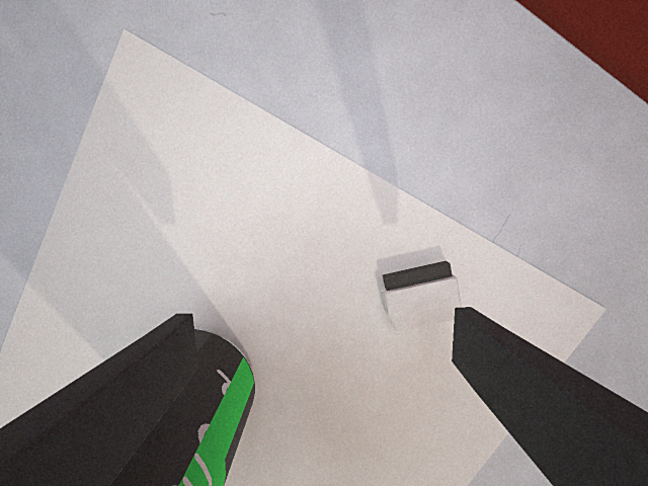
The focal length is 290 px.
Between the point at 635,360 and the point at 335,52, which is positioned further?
the point at 635,360

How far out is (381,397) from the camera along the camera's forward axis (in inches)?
6.46

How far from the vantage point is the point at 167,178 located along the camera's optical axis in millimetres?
144

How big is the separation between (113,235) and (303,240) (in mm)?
96

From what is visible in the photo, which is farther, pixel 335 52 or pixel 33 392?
pixel 33 392

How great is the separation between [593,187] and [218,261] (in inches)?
7.45

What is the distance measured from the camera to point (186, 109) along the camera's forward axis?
0.452ft

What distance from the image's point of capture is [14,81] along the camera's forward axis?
138mm

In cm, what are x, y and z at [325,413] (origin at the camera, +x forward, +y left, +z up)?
(16.6, -0.1, -9.7)

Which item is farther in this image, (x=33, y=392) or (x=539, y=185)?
(x=33, y=392)

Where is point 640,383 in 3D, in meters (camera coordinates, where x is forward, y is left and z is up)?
(0.162, -0.174, -0.077)

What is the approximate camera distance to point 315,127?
0.140 meters

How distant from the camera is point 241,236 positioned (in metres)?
0.148

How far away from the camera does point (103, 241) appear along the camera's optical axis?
15.0 centimetres

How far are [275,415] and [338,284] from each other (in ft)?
0.281

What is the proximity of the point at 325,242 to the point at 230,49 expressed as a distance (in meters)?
0.099

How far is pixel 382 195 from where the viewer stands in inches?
5.67
